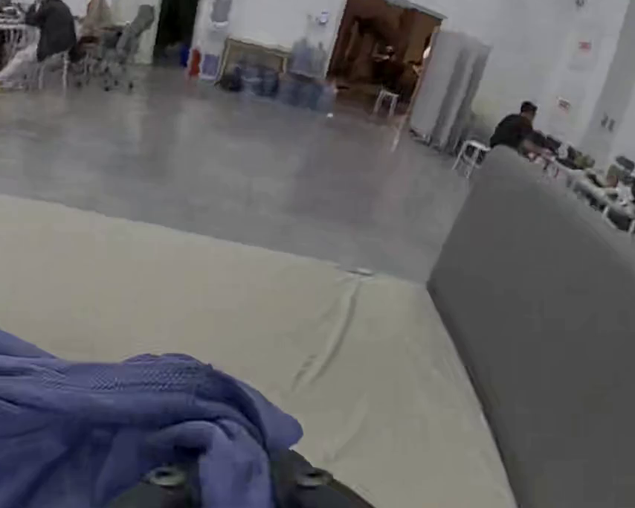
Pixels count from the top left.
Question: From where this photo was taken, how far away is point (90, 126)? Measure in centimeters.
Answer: 318.0 cm

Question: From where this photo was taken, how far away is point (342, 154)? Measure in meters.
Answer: 4.491 m

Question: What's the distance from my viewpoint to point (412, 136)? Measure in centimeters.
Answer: 667.9 cm

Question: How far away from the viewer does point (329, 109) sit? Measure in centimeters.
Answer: 602.9 cm

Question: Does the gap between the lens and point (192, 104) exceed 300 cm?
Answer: yes

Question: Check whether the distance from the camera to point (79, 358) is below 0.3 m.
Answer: no

